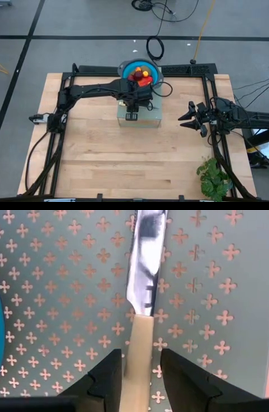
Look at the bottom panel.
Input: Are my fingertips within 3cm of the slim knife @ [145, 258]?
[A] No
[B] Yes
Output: [A] No
